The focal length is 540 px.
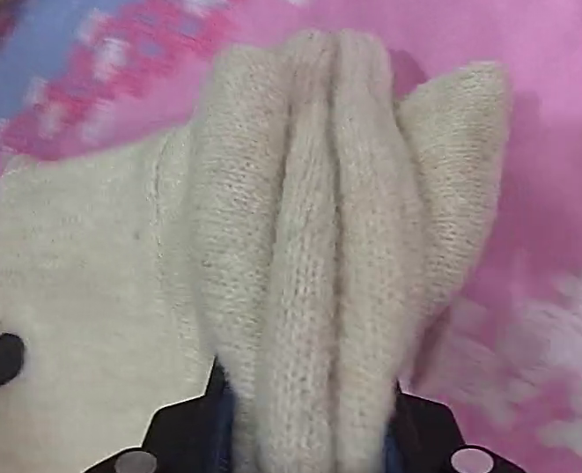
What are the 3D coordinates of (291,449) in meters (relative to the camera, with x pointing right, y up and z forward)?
(0.000, -0.041, 0.100)

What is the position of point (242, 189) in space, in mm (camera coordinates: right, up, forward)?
(-11, 11, 123)

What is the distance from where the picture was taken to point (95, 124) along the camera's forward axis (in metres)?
0.402

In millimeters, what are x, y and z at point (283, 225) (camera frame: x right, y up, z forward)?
(-2, 2, 117)

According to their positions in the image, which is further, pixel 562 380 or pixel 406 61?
pixel 406 61

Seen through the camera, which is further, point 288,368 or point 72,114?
point 72,114

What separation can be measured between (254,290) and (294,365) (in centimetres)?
1.9

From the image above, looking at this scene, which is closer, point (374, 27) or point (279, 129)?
point (279, 129)

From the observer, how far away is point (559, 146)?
19.0cm

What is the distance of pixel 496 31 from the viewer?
0.217m

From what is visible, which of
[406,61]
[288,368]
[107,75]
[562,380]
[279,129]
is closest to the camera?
[288,368]

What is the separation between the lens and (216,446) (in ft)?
0.297

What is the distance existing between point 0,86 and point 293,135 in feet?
1.988

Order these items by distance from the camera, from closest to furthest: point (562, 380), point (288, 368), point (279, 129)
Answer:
point (288, 368)
point (279, 129)
point (562, 380)

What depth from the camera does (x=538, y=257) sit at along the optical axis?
0.613 ft

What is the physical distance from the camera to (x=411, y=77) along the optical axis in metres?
0.239

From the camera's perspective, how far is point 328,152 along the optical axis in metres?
0.129

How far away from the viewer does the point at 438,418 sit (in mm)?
94

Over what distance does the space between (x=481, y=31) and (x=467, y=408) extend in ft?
0.530

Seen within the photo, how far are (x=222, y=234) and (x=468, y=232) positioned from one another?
6.2cm

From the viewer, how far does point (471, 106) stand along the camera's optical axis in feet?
0.475

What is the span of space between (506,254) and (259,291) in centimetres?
11.8
